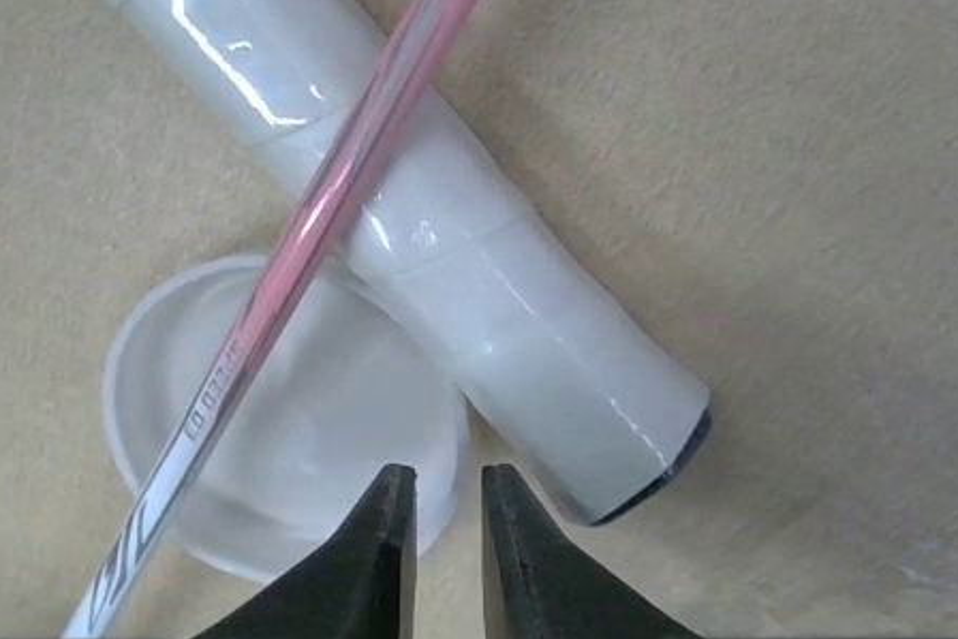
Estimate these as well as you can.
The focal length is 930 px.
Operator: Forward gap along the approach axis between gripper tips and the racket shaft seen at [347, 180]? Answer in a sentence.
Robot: Moving straight along its axis, the tool tip reaches the level of the racket shaft seen at [347, 180] after 1.8 cm.
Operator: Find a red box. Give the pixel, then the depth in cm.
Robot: I don't see the red box anywhere in the frame.
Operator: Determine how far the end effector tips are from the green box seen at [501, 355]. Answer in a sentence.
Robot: There isn't a green box in this view.
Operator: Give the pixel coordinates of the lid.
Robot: [371, 396]
